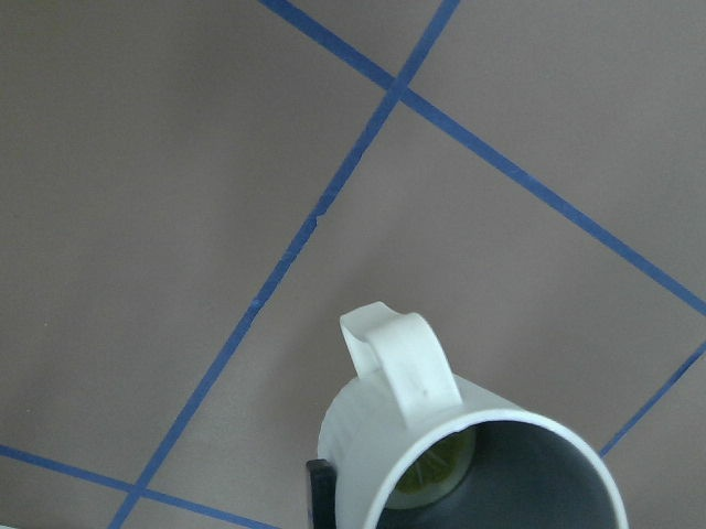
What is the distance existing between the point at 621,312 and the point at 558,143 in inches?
6.88

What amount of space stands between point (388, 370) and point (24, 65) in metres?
0.291

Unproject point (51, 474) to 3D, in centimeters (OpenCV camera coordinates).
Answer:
(-24.8, 17.0, 41.9)

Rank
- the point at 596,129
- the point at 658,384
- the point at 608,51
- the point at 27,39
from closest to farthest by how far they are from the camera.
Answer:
1. the point at 27,39
2. the point at 608,51
3. the point at 596,129
4. the point at 658,384

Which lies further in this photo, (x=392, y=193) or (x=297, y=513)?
(x=297, y=513)

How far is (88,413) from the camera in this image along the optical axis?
0.402m

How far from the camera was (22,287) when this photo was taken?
0.352 metres

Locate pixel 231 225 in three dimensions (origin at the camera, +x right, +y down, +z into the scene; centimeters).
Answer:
(-8.6, -3.0, 36.0)

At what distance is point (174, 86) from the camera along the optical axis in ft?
1.039

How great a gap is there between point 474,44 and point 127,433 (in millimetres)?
394

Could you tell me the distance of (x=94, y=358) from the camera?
0.384m

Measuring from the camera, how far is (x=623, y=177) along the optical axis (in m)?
0.398

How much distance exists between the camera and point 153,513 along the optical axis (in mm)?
455

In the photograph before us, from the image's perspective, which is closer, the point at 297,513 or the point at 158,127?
the point at 158,127

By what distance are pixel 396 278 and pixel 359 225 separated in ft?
0.179

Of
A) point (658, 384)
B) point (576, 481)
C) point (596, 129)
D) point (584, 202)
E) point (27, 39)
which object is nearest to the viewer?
point (576, 481)

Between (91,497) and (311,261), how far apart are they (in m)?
0.283

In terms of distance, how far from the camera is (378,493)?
0.452 feet

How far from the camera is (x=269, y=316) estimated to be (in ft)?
1.297

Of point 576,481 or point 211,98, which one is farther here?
point 211,98

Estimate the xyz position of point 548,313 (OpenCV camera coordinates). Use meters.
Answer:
(0.168, 0.040, 0.441)

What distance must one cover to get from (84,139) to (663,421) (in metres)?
0.579

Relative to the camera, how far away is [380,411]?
0.160 m
